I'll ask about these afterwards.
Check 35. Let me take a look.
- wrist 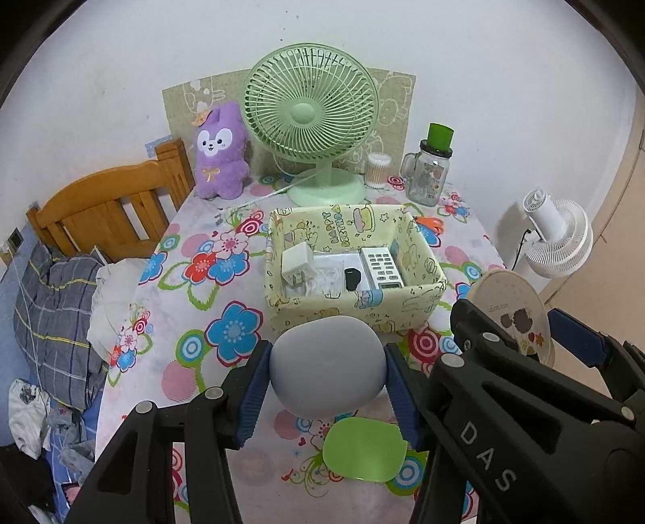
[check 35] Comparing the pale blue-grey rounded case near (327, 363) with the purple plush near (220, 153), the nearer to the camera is the pale blue-grey rounded case.
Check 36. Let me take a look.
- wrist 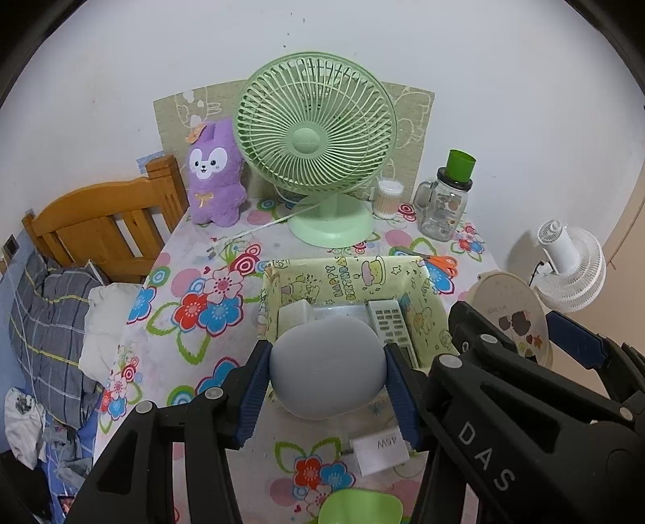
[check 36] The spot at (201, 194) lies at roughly 42.2 cm from the camera.
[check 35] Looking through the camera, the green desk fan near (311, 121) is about 30.4 cm away.
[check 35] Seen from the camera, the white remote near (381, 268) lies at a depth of 35.1 cm.
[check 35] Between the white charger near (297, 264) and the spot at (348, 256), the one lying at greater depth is the spot at (348, 256).
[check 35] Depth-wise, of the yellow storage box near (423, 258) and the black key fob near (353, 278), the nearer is the yellow storage box.
